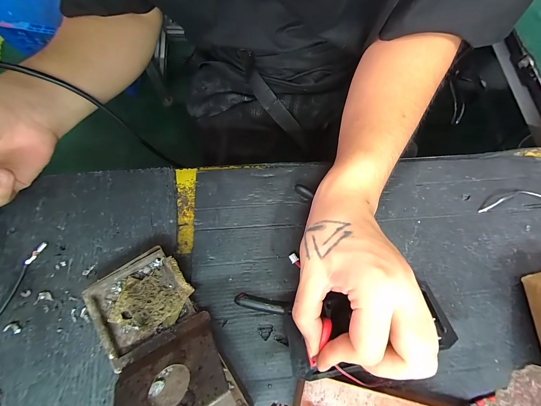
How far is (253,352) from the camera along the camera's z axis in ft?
0.71

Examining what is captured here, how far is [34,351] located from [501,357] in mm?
413

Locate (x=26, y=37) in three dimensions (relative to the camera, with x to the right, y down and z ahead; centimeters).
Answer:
(-82.0, -55.5, 81.9)

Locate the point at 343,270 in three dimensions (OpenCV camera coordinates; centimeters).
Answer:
(4.9, 4.5, 16.3)

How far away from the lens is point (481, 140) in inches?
43.01

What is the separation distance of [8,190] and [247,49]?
0.32 m

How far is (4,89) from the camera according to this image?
0.21 m

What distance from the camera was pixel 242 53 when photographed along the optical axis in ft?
1.21

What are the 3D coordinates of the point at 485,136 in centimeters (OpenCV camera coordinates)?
(95.4, -29.6, 108.3)

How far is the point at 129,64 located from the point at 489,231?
46.8 cm

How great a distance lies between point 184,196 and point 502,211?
349mm

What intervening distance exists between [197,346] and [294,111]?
0.32 meters

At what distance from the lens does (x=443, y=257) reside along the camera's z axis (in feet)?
0.83

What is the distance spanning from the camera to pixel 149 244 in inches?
9.29

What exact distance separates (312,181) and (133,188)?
0.614 ft

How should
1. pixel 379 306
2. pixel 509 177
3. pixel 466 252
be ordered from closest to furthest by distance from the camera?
1. pixel 379 306
2. pixel 466 252
3. pixel 509 177

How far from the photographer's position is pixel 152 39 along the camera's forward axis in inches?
13.36

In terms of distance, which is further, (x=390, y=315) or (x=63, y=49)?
(x=63, y=49)

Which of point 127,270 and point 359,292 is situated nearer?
point 359,292

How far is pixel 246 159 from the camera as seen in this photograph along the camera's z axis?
14.68 inches

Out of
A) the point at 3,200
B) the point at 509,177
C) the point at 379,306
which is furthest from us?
the point at 509,177

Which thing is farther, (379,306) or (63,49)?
(63,49)

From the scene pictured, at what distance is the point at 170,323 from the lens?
0.20 meters
